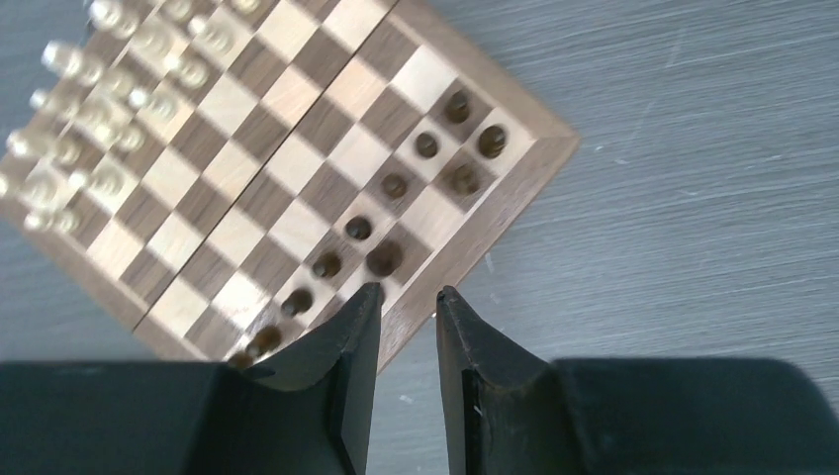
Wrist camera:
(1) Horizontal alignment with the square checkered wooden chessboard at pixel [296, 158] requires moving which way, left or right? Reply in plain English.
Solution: Left, no doubt.
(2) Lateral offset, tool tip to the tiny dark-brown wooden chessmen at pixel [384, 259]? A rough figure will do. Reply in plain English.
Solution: That's 16 mm to the left.
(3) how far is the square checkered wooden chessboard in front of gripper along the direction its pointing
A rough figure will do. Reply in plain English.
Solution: Approx. 134 mm.
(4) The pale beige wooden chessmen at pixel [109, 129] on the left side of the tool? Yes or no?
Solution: yes
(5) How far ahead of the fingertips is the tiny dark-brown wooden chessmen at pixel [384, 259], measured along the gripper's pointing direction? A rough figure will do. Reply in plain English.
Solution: 84 mm from the fingertips.
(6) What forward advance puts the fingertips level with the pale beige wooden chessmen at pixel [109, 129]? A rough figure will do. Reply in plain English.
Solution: 155 mm along the approach axis.
